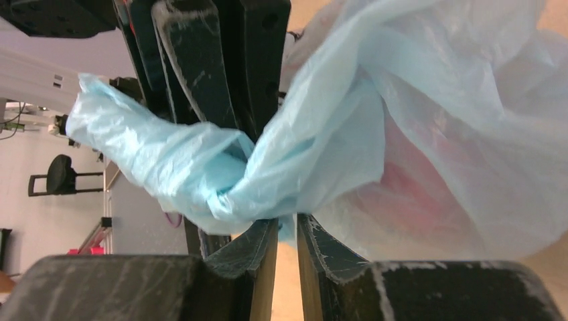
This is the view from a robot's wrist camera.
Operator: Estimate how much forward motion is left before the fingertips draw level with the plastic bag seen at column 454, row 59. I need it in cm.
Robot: 3.4 cm forward.
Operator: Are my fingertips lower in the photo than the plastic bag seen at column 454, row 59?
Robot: Yes.
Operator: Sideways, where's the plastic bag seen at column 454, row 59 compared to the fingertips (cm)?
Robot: From here, 7.3 cm right.
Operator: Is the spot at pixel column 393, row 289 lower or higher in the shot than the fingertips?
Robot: The spot at pixel column 393, row 289 is lower in the shot.
